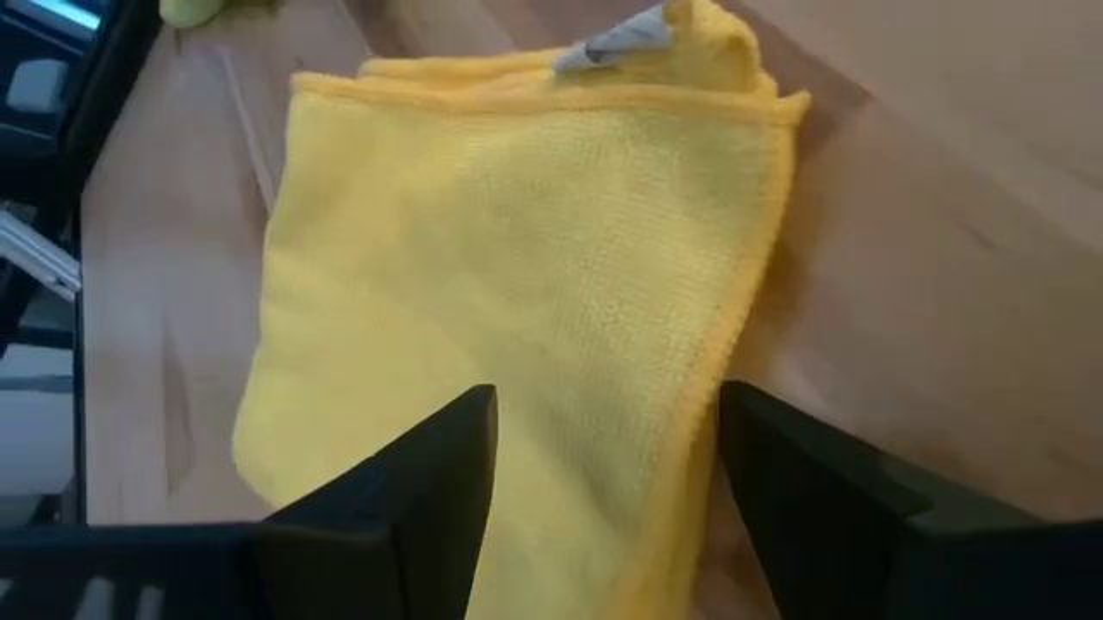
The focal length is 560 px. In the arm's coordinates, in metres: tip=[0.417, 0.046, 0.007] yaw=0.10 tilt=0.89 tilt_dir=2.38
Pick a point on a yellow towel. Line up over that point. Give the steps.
Yellow towel: pixel (523, 229)
Where the gripper would land: (626, 409)
Error right in the picture ≈ -0.026 m
Error up in the picture ≈ 0.045 m
Picture right, in the arm's axes = (cos(yaw), sin(yaw)) = (cos(0.10), sin(0.10)) = (0.995, 0.100)
Picture up, in the arm's axes = (-sin(yaw), cos(yaw)) = (-0.100, 0.995)
Move = error right * picture right + error up * picture up = -0.026 * (0.995, 0.100) + 0.045 * (-0.100, 0.995) = (-0.030, 0.042) m
New position = tip + move = (0.417, 0.046) + (-0.030, 0.042) = (0.387, 0.088) m
Distance to move = sqrt((-0.030)^2 + 0.042^2) = 0.052 m
Lined up already (within 0.02 m)? 0.052 >= 0.02, so no
